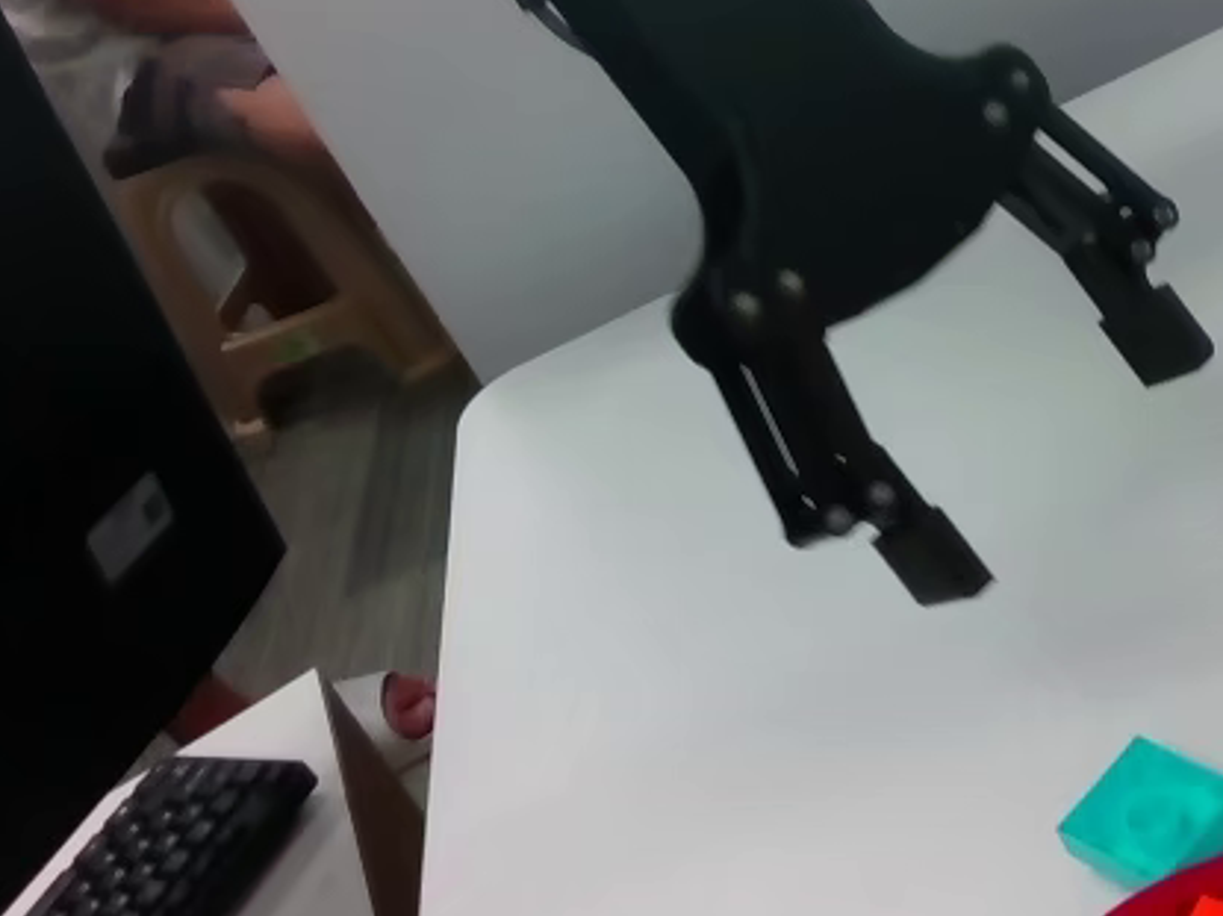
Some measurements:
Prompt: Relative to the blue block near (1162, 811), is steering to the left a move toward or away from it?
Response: Away from

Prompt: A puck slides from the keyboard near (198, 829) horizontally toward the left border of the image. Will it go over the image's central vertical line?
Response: No

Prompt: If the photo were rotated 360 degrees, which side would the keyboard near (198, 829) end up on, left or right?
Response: Left

